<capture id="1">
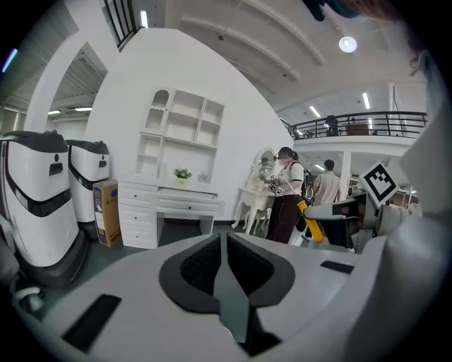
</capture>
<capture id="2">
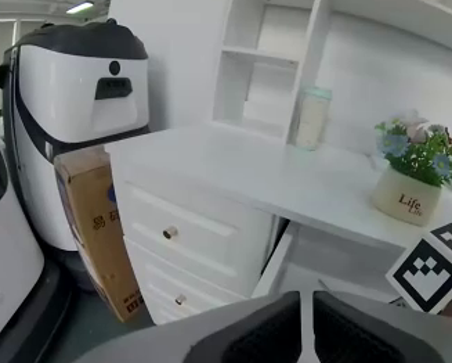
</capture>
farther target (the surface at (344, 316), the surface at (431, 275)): The surface at (431, 275)
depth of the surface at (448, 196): 38 centimeters
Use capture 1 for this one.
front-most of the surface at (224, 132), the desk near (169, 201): The desk near (169, 201)
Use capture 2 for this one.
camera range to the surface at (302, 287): 30 centimeters
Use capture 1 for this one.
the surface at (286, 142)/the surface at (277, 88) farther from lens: The surface at (277, 88)
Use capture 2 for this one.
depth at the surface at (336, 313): 7 centimeters
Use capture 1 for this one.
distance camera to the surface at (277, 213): 138 centimeters
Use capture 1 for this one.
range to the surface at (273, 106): 386 centimeters
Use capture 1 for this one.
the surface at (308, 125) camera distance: 379 centimeters
